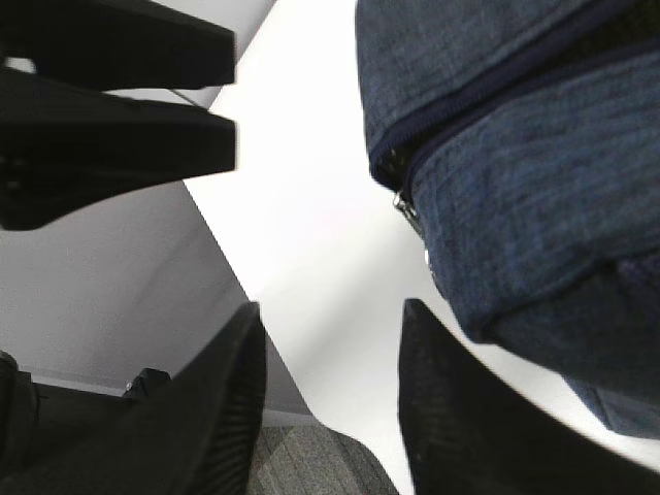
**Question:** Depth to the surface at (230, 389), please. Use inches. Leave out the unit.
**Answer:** 3.3

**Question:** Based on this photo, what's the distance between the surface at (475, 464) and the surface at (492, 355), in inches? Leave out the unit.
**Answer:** 8.9

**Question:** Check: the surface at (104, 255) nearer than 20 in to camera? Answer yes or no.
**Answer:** no

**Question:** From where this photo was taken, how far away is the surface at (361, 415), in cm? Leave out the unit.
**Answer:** 32.2

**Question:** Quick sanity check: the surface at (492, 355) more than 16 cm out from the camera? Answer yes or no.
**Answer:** yes

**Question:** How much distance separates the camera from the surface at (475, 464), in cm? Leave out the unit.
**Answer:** 6.2

